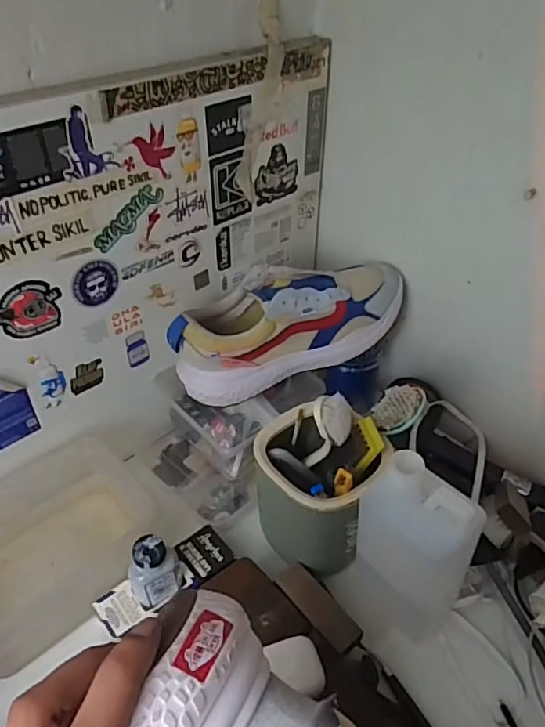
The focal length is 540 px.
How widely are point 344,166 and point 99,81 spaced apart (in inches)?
12.78

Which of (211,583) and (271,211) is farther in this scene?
(271,211)

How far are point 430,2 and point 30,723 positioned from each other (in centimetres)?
63.7

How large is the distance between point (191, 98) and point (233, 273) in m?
0.219

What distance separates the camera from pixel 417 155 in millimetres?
614

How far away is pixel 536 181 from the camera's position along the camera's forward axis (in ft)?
1.722

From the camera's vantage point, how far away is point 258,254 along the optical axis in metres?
0.703

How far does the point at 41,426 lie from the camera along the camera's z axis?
0.594m

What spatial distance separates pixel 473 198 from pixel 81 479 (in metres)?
0.553

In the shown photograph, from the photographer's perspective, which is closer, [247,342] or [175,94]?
[175,94]

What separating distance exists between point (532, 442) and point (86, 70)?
24.60 inches

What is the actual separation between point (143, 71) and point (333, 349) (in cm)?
34.3

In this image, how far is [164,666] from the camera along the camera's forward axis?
8.41 inches

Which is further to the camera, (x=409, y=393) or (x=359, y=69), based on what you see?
(x=359, y=69)

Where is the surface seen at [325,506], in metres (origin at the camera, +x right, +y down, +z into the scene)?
(0.048, 0.130, 0.493)

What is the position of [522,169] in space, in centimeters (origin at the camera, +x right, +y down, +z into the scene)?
(24.5, -19.0, 53.1)

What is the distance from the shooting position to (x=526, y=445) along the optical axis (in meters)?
0.668

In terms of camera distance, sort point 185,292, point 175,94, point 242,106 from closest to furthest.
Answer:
point 175,94 → point 242,106 → point 185,292

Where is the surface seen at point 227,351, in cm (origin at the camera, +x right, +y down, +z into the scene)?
(-4.9, -1.3, 59.2)

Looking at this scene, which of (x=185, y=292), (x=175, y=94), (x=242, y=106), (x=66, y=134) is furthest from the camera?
(x=185, y=292)

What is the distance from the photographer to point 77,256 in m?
0.523

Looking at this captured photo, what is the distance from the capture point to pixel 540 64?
47.8cm

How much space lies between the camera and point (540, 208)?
534 mm
